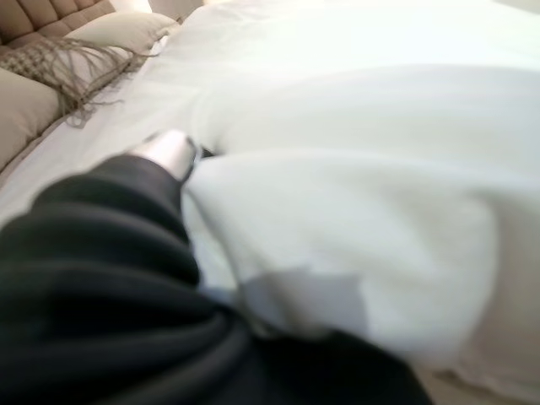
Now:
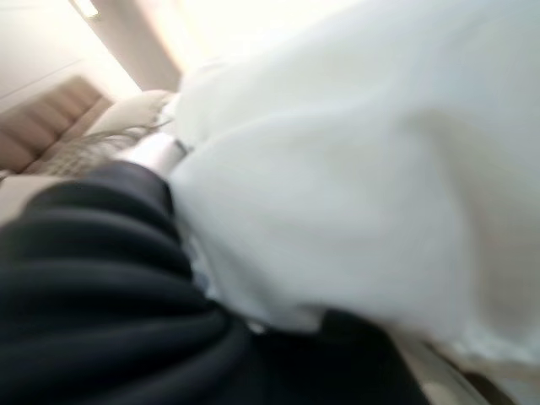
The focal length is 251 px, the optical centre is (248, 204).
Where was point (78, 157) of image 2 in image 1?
[42, 58]
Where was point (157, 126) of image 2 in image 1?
[146, 56]
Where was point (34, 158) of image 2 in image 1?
out of view
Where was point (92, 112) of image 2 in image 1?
[86, 15]
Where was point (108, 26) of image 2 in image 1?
out of view
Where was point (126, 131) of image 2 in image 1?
[109, 48]
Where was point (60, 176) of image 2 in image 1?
[15, 73]
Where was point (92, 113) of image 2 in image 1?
[86, 16]
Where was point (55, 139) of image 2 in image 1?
[31, 30]
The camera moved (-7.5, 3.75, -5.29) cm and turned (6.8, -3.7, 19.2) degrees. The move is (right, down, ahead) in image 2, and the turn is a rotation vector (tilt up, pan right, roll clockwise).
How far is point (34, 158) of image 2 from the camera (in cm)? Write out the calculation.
Same point in image 1: out of view, so can't triangulate
Depth ≈ 102.0 cm
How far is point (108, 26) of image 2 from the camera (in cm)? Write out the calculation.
Same point in image 1: out of view, so can't triangulate
Depth ≈ 207.6 cm
